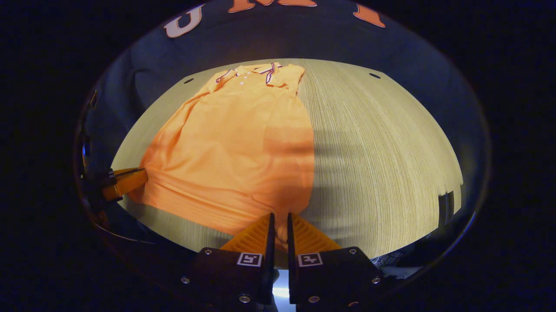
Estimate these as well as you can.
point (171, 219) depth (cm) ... 13.0
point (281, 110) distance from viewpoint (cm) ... 22.4
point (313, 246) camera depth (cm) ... 7.9
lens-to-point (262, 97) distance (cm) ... 25.4
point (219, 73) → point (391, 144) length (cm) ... 53.9
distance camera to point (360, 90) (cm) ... 27.6
